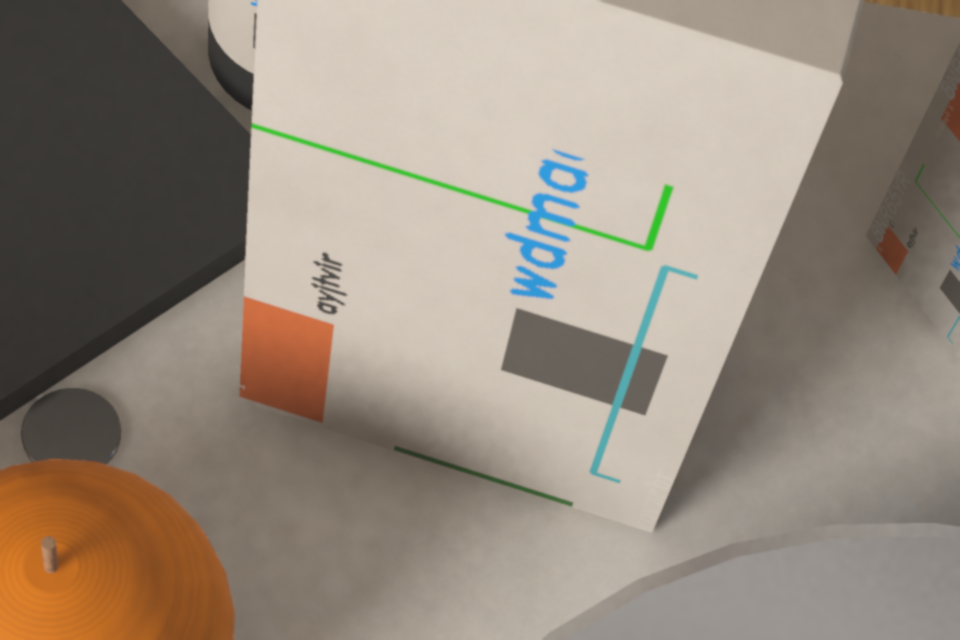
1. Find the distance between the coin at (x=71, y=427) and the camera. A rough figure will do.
About 19 in
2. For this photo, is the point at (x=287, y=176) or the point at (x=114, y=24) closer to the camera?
The point at (x=287, y=176)
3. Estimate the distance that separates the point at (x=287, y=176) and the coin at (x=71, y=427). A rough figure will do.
About 4 in
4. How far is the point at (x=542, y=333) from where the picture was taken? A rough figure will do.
About 17 in
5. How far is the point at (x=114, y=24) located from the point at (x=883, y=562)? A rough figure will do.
About 9 in
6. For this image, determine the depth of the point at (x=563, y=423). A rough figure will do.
About 18 in
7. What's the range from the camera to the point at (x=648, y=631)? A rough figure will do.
About 17 in
